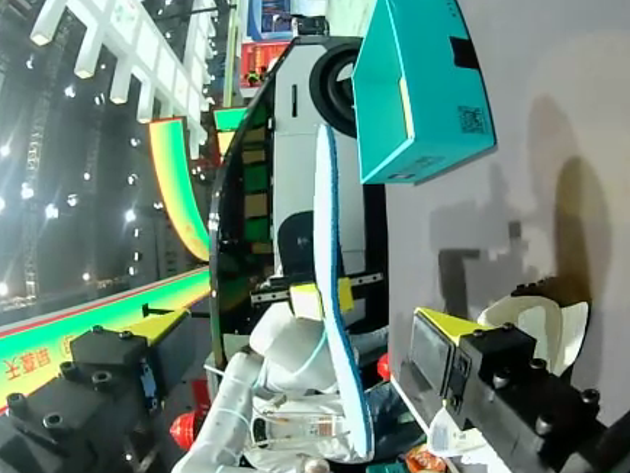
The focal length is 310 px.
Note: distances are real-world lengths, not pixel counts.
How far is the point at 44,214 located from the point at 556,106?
6248 mm

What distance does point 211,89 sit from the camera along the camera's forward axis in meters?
6.762

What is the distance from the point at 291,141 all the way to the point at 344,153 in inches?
20.04

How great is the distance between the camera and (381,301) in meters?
2.770

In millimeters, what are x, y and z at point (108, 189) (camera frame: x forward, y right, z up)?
(5522, -4465, 920)

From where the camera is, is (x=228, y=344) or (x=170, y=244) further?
(x=170, y=244)

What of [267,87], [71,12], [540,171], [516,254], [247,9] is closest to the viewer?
[540,171]

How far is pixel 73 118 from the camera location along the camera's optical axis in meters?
4.224

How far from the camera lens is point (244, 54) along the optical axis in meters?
6.287

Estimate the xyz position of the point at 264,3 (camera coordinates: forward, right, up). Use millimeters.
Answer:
(5905, -1196, 5680)

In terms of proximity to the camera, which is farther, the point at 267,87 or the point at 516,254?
the point at 267,87

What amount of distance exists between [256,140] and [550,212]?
108.08 inches

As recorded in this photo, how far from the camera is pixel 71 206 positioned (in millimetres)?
4569

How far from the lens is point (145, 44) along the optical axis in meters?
5.527

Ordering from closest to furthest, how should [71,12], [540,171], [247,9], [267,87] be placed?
1. [540,171]
2. [267,87]
3. [71,12]
4. [247,9]

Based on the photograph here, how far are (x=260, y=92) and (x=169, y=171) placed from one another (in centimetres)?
447.7

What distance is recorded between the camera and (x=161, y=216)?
6.696 m

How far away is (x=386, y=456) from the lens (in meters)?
1.138

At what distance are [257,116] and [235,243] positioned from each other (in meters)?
1.216

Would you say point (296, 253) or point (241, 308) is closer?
point (296, 253)

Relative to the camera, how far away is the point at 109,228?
566.2cm

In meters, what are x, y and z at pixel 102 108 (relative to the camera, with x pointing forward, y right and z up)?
(4.930, -4.485, 2.599)

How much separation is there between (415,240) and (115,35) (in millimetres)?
7265
